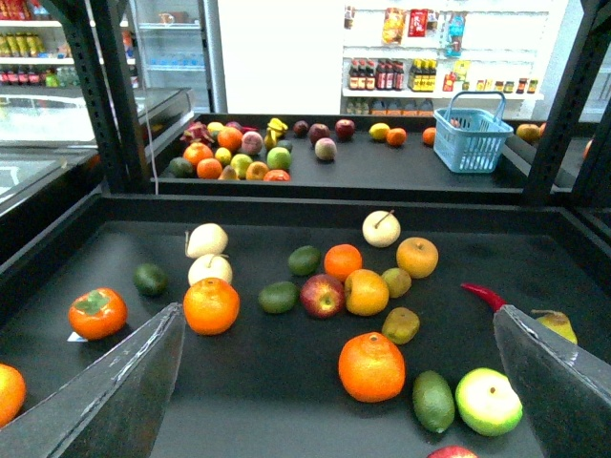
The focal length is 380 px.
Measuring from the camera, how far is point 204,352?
638mm

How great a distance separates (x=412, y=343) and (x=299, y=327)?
199 mm

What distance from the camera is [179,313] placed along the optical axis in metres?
0.097

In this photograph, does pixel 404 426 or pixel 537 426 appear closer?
pixel 537 426

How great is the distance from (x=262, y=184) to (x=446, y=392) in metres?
0.715

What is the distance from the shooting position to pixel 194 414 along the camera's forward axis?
546 mm

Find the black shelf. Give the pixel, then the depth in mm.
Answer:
[286,381], 590 mm

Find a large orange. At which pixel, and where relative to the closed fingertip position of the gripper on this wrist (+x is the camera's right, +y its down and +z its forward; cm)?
(370, 364), offset (8.3, 16.1, 43.0)

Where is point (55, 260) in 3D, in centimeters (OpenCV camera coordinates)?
(-55.3, 6.0, 83.3)

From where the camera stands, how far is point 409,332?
630 mm

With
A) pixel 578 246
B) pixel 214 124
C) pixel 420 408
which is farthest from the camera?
pixel 214 124

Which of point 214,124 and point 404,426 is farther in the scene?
point 214,124

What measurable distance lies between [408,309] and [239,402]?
0.353 m

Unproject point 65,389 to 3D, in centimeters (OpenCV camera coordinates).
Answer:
(-4.3, 2.8, 6.7)

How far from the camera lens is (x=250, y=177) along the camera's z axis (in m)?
1.181

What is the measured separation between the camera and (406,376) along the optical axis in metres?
0.594

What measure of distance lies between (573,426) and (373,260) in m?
0.799

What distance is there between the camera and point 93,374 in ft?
0.237

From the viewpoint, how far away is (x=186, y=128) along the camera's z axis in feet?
5.083
